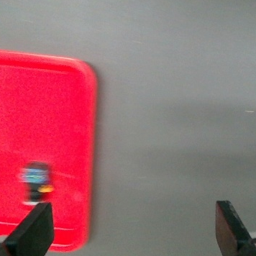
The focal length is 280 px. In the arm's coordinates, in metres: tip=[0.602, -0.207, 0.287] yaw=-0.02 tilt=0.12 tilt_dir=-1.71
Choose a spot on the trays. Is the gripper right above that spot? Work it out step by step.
Trays: pixel (10, 133)
Spot straight below the gripper: (149, 115)
Offset right in the picture ≈ -0.230 m
Offset up in the picture ≈ -0.027 m
Picture right, in the arm's axes = (cos(yaw), sin(yaw)) = (cos(-0.02), sin(-0.02)) = (1.000, -0.020)
Picture up, in the arm's axes = (-sin(yaw), cos(yaw)) = (0.020, 1.000)
Move = offset right × picture right + offset up × picture up = -0.230 × (1.000, -0.020) + (-0.027) × (0.020, 1.000) = (-0.231, -0.022) m
Goal = tip + move = (0.602, -0.207) + (-0.231, -0.022) = (0.371, -0.229) m
Distance to move = √((-0.231)² + (-0.022)²) = 0.232 m
Lined up (within 0.02 m)? 0.232 ≥ 0.02, so no
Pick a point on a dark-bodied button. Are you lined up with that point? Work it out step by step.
Dark-bodied button: pixel (35, 180)
Spot straight below the gripper: (149, 115)
Offset right in the picture ≈ -0.183 m
Offset up in the picture ≈ -0.099 m
Picture right, in the arm's axes = (cos(yaw), sin(yaw)) = (cos(-0.02), sin(-0.02)) = (1.000, -0.020)
Picture up, in the arm's axes = (-sin(yaw), cos(yaw)) = (0.020, 1.000)
Move = offset right × picture right + offset up × picture up = -0.183 × (1.000, -0.020) + (-0.099) × (0.020, 1.000) = (-0.185, -0.095) m
Goal = tip + move = (0.602, -0.207) + (-0.185, -0.095) = (0.417, -0.302) m
Distance to move = √((-0.185)² + (-0.095)²) = 0.208 m
Lined up (within 0.02 m)? 0.208 ≥ 0.02, so no
